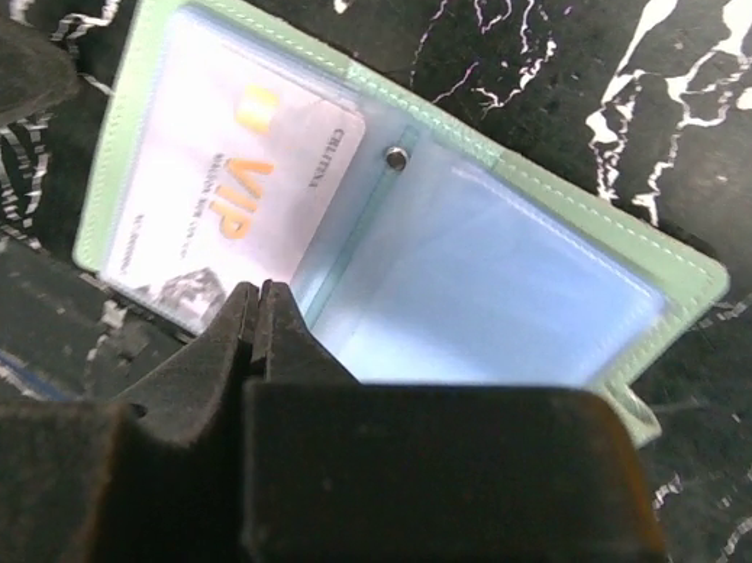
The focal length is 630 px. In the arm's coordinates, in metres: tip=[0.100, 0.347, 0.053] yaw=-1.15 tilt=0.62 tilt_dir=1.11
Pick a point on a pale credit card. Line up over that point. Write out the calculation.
Pale credit card: pixel (251, 135)
Spot straight below the gripper: (305, 247)
Offset right in the image ≈ -0.015 m
Offset up in the image ≈ 0.031 m
Image right, in the arm's axes = (cos(yaw), sin(yaw)) = (cos(-1.15), sin(-1.15)) = (0.408, -0.913)
Image up, in the arm's axes = (-sin(yaw), cos(yaw)) = (0.913, 0.408)
Move = offset right × image right + offset up × image up = -0.015 × (0.408, -0.913) + 0.031 × (0.913, 0.408) = (0.022, 0.026) m
Target = tip + move = (0.100, 0.347) + (0.022, 0.026) = (0.122, 0.373) m
Distance to move = √(0.022² + 0.026²) = 0.034 m
Lined up to begin with (within 0.02 m)? 0.034 ≥ 0.02, so no
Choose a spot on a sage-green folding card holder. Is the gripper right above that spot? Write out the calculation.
Sage-green folding card holder: pixel (477, 277)
Spot straight below the gripper: (305, 247)
Offset right in the image ≈ 0.047 m
Offset up in the image ≈ -0.001 m
Image right, in the arm's axes = (cos(yaw), sin(yaw)) = (cos(-1.15), sin(-1.15)) = (0.408, -0.913)
Image up, in the arm's axes = (-sin(yaw), cos(yaw)) = (0.913, 0.408)
Move = offset right × image right + offset up × image up = 0.047 × (0.408, -0.913) + (-0.001) × (0.913, 0.408) = (0.018, -0.043) m
Target = tip + move = (0.100, 0.347) + (0.018, -0.043) = (0.118, 0.304) m
Distance to move = √(0.018² + (-0.043)²) = 0.047 m
Lined up (within 0.02 m)? 0.047 ≥ 0.02, so no
